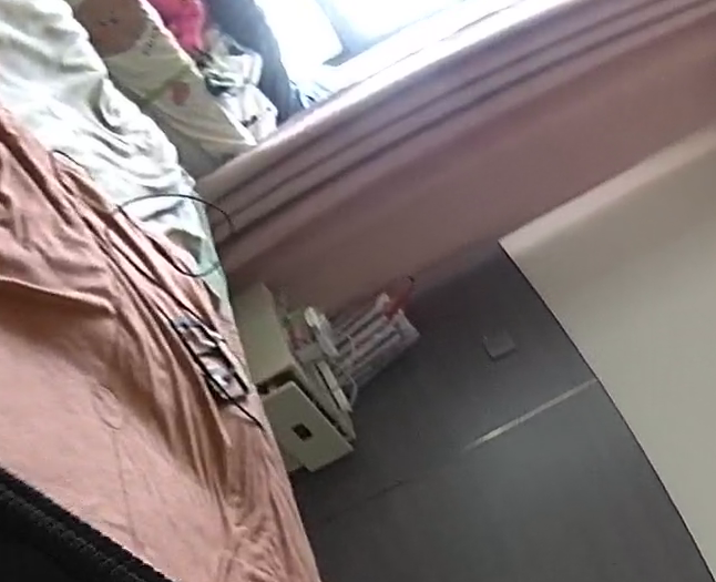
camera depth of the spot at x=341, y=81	2.4 metres.
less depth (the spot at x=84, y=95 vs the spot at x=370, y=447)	The spot at x=84, y=95.
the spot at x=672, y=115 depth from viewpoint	2.1 metres.
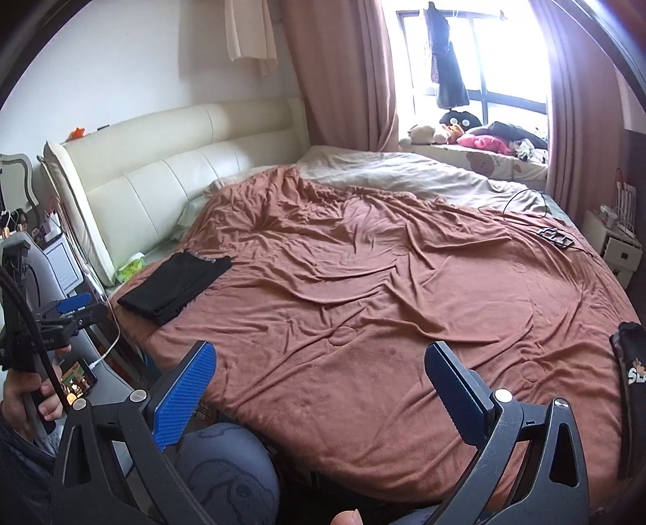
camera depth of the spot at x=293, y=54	1.5 metres.
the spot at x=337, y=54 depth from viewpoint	1.3 metres.
